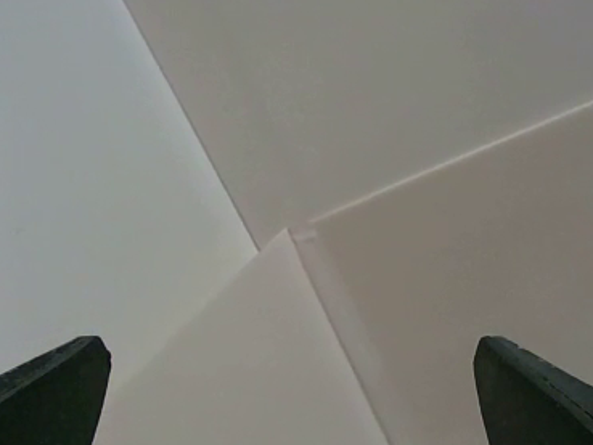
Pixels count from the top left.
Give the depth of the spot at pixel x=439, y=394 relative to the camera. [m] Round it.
0.77 meters
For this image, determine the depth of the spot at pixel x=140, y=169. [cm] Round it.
66 centimeters
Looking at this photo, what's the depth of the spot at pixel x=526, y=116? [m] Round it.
0.64 meters
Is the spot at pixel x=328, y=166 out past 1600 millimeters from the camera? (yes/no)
no
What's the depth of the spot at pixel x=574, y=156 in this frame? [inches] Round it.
25 inches
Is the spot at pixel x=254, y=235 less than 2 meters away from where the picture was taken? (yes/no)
yes
